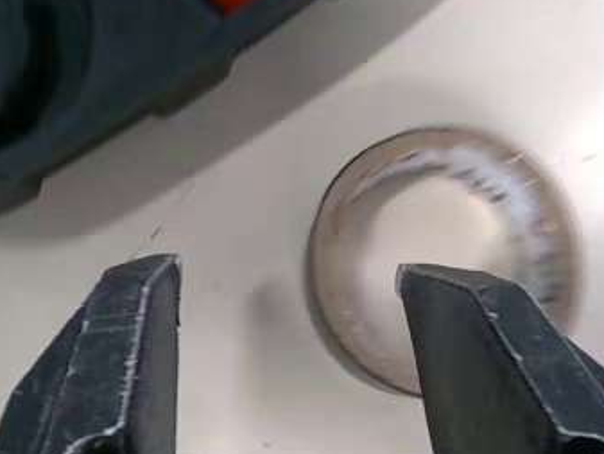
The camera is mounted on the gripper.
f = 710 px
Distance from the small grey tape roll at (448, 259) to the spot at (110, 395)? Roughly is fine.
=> 85 millimeters
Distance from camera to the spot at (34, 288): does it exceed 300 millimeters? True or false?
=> false
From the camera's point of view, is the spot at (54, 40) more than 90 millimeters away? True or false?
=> true
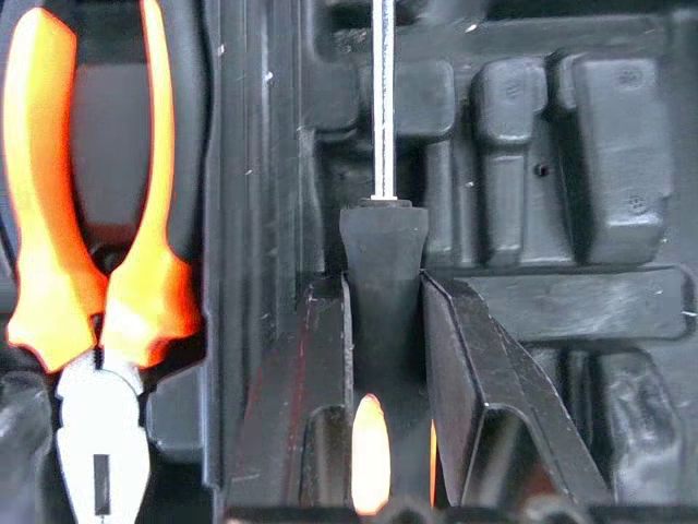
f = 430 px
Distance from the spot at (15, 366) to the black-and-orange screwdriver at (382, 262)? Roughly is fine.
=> 97 millimeters
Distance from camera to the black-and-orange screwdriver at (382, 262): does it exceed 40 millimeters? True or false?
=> true
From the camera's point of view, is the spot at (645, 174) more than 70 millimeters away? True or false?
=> true
